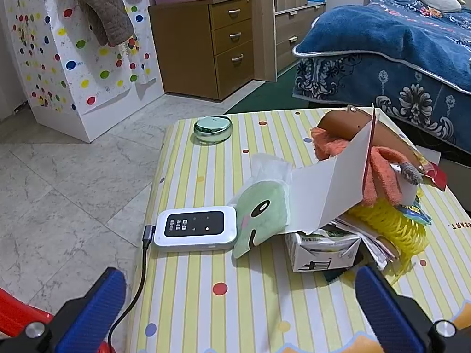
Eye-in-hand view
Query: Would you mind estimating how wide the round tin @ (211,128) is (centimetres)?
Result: About 6.6 cm.
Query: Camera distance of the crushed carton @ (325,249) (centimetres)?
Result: It's roughly 25.2 cm from the lens.
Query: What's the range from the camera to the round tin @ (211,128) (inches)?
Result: Around 18.8 in.
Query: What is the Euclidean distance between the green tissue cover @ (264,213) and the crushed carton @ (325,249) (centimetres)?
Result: Looks like 7.8 cm.
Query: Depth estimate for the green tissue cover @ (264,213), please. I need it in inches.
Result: The green tissue cover @ (264,213) sits about 11.8 in away.
